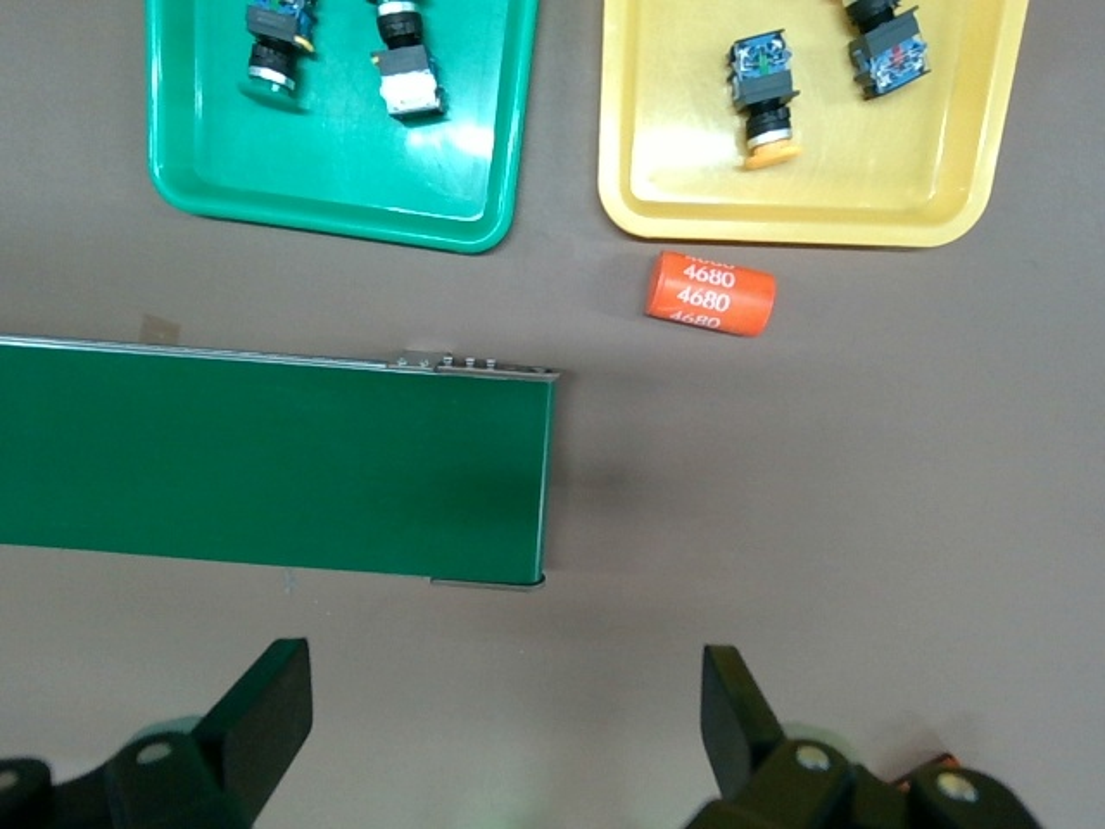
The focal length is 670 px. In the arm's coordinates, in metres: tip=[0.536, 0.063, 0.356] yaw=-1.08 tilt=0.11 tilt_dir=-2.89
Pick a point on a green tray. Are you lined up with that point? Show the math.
Green tray: pixel (335, 168)
Going straight down, the gripper lands at: (548, 406)
Offset right in the image ≈ -0.152 m
Offset up in the image ≈ 0.163 m
Image right, in the arm's axes = (cos(yaw), sin(yaw)) = (cos(-1.08), sin(-1.08)) = (0.471, -0.882)
Image up, in the arm's axes = (-sin(yaw), cos(yaw)) = (0.882, 0.471)
Move = offset right · image right + offset up · image up = -0.152 · (0.471, -0.882) + 0.163 · (0.882, 0.471) = (0.072, 0.211) m
Target = tip + move = (0.536, 0.063) + (0.072, 0.211) = (0.608, 0.274) m
Length of the move = √(0.072² + 0.211²) = 0.223 m
Lined up (within 0.02 m)? 0.223 ≥ 0.02, so no
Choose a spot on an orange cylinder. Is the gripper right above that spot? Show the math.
Orange cylinder: pixel (693, 292)
Going straight down, the gripper lands at: (548, 406)
Offset right in the image ≈ 0.100 m
Offset up in the image ≈ 0.074 m
Image right, in the arm's axes = (cos(yaw), sin(yaw)) = (cos(-1.08), sin(-1.08)) = (0.471, -0.882)
Image up, in the arm's axes = (-sin(yaw), cos(yaw)) = (0.882, 0.471)
Move = offset right · image right + offset up · image up = 0.100 · (0.471, -0.882) + 0.074 · (0.882, 0.471) = (0.112, -0.053) m
Target = tip + move = (0.536, 0.063) + (0.112, -0.053) = (0.648, 0.010) m
Length of the move = √(0.112² + (-0.053)²) = 0.124 m
Lined up (within 0.02 m)? 0.124 ≥ 0.02, so no
